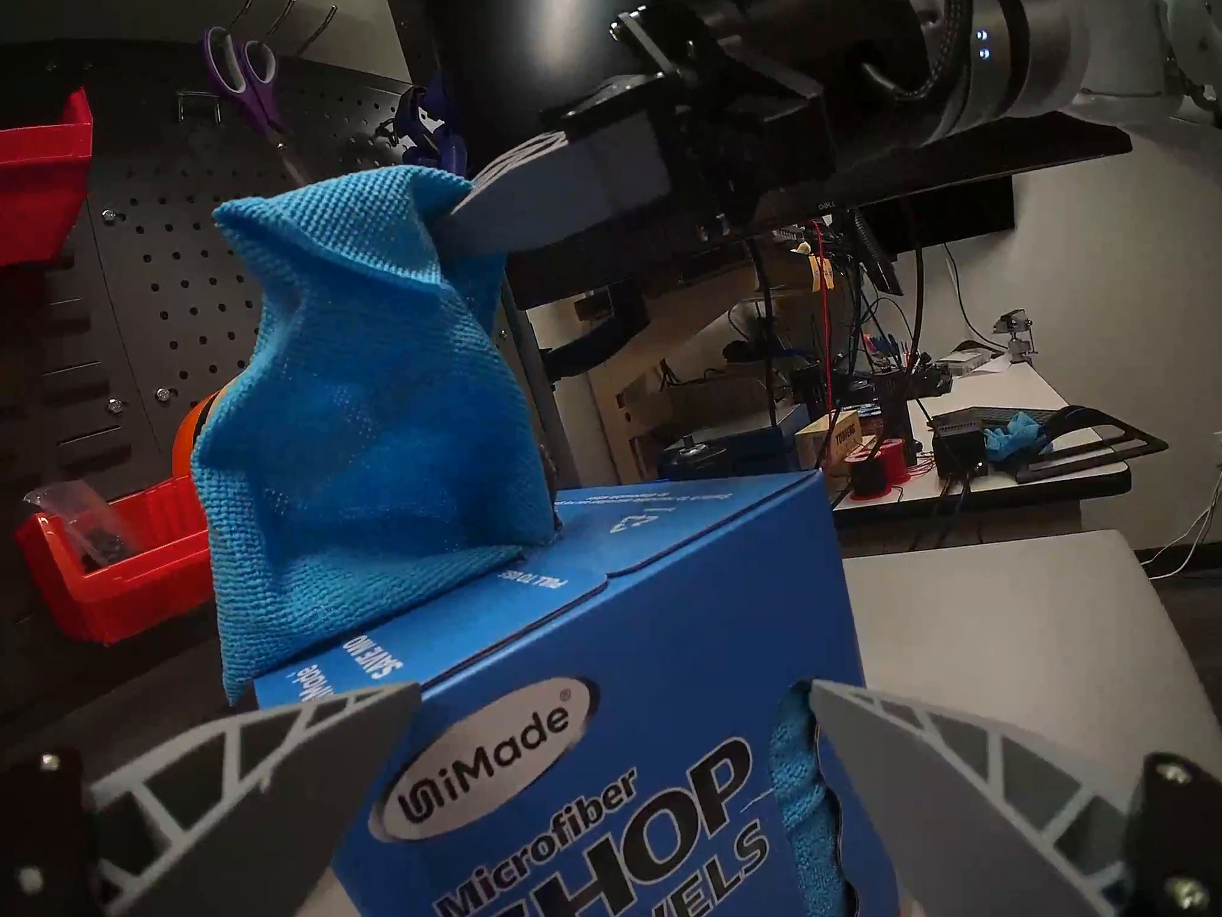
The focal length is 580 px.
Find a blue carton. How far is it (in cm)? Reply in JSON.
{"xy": [567, 860], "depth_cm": 14.1}
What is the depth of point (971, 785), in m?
0.069
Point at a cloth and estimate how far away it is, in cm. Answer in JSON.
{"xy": [369, 474], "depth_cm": 18.4}
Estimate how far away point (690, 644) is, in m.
0.160
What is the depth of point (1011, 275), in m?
1.813
